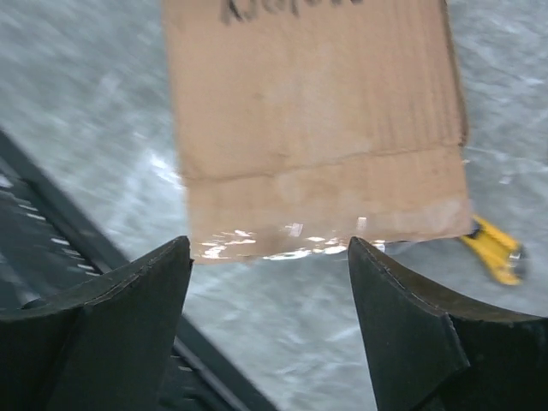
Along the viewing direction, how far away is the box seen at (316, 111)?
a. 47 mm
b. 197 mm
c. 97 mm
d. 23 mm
b.
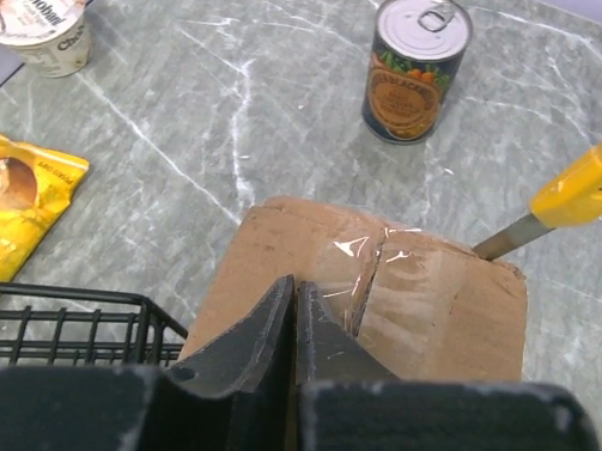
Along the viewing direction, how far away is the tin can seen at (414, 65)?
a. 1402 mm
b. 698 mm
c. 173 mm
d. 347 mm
d.
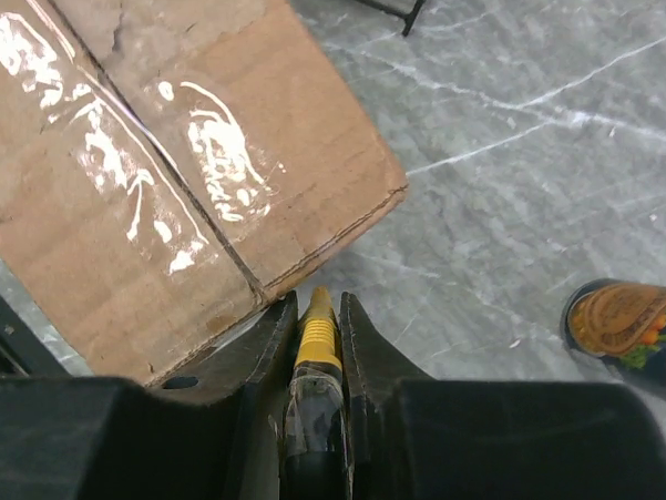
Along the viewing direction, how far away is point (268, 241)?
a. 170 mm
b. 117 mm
b.
